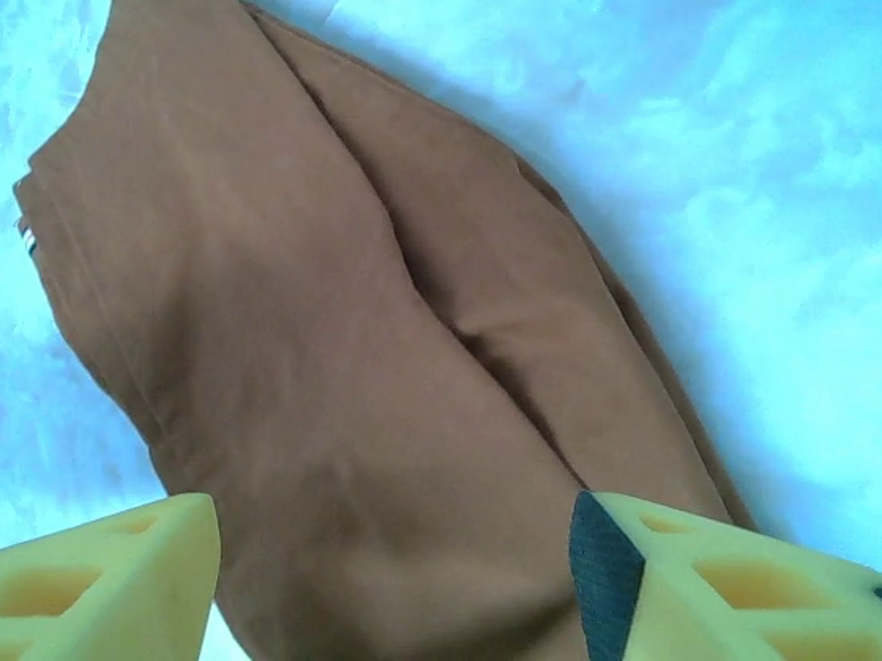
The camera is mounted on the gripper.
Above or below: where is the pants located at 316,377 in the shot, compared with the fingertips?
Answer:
above
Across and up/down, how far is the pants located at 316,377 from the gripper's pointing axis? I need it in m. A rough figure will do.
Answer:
left: 0.04 and down: 0.09
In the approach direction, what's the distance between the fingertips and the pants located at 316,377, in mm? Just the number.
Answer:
172
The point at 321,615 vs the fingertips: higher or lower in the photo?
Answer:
lower
